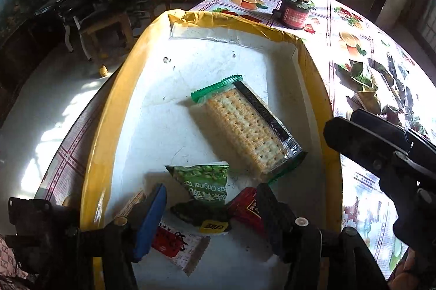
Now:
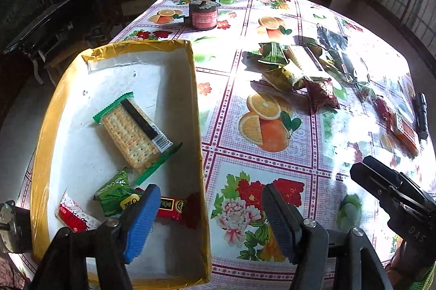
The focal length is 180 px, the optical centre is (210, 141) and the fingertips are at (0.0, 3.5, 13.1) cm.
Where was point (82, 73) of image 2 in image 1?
[165, 35]
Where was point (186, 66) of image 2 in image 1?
[292, 63]
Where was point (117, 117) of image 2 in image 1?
[231, 102]
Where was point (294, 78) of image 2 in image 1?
[381, 105]
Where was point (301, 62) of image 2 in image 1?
[380, 88]
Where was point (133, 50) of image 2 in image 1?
[235, 28]
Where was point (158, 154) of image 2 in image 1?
[290, 160]
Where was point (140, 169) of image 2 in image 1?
[268, 175]
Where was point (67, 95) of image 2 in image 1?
[147, 56]
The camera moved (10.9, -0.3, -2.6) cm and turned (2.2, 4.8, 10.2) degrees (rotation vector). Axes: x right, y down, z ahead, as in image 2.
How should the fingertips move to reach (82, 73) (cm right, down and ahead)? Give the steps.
Match in image 1: (165, 35)
Lens distortion: too large to triangulate
Depth ~ 22.1 cm
Right of the camera ~ -20.6 cm
Down from the camera ~ -11.1 cm
Offset = (right, down, depth) - fingertips = (-20.6, -11.1, 22.1) - (0.0, 3.5, 13.1) = (-20.6, -14.6, 9.0) cm
Is that point where the fingertips would close? no
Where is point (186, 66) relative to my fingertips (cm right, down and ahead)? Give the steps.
Match in image 1: (292, 63)
Lens distortion: too large to triangulate
Depth ~ 24.7 cm
Right of the camera ~ -3.6 cm
Down from the camera ~ -11.0 cm
Offset = (right, down, depth) - fingertips = (-3.6, -11.0, 24.7) - (0.0, 3.5, 13.1) = (-3.6, -14.5, 11.6) cm
Is that point where the fingertips would close? no
